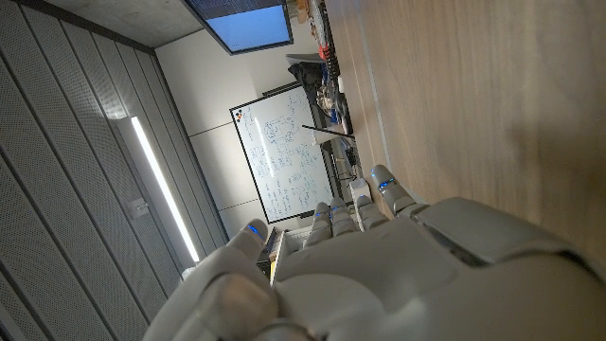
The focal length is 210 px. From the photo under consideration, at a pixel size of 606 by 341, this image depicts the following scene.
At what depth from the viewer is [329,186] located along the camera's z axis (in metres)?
2.196

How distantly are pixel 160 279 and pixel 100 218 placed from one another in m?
0.599

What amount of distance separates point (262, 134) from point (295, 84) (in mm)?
544

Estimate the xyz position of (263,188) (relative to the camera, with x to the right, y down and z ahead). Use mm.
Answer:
(-433, 78, 2256)

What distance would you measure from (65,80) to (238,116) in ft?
3.755

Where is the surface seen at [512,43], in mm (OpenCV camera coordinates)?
(104, -63, 105)

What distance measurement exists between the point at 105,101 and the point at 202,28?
1.153 meters

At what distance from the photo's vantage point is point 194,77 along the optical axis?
226.6 cm

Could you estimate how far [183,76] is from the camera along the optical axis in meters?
2.269

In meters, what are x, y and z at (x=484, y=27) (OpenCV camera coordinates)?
(0.101, -0.079, 0.118)

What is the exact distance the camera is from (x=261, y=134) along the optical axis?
212.1 cm

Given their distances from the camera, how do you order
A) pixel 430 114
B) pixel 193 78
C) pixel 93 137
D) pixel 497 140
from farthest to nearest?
1. pixel 193 78
2. pixel 93 137
3. pixel 430 114
4. pixel 497 140

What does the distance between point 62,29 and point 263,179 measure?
1698 millimetres

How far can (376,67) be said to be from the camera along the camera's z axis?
29.7 cm

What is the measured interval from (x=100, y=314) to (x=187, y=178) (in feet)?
4.126

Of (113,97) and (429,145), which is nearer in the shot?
(429,145)

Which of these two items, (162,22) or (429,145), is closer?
(429,145)

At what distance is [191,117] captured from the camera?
2.365m

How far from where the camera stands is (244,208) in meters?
2.581

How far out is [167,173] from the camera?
1.964m

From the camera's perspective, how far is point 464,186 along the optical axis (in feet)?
0.562

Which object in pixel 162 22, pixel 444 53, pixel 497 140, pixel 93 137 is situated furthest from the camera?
pixel 162 22
